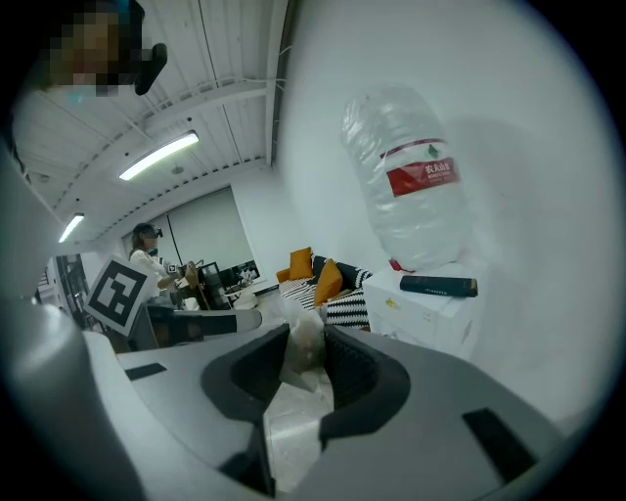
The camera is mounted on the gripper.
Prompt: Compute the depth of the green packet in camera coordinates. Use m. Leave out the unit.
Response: Not in this picture.

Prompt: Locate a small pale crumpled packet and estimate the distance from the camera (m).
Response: (298, 347), 0.1 m

